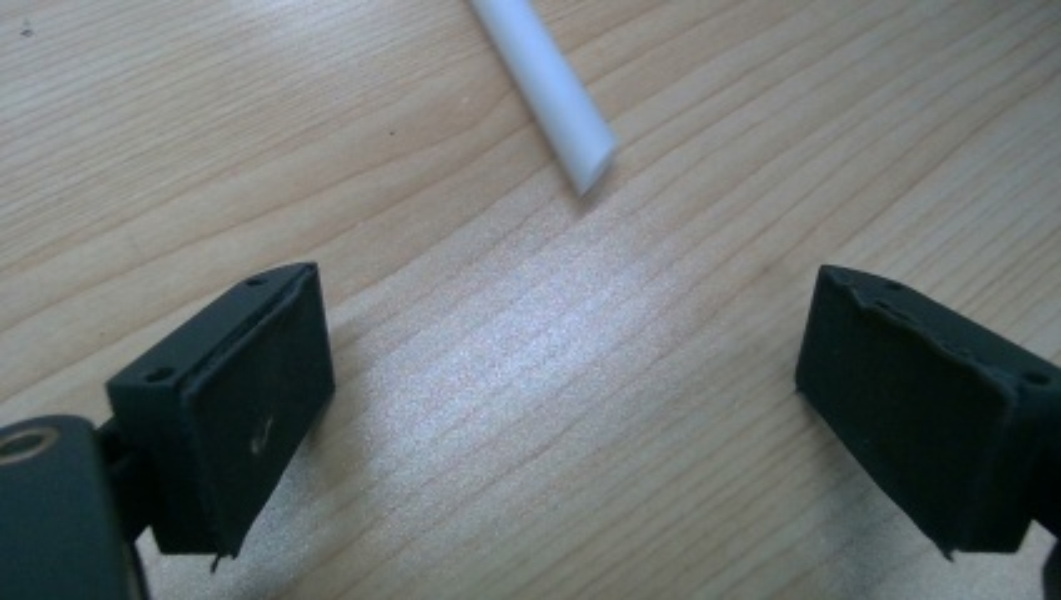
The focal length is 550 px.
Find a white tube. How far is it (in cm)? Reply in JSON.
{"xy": [579, 136], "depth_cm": 11.3}
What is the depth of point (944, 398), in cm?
6.1
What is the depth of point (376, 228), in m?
0.114
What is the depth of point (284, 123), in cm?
12.4
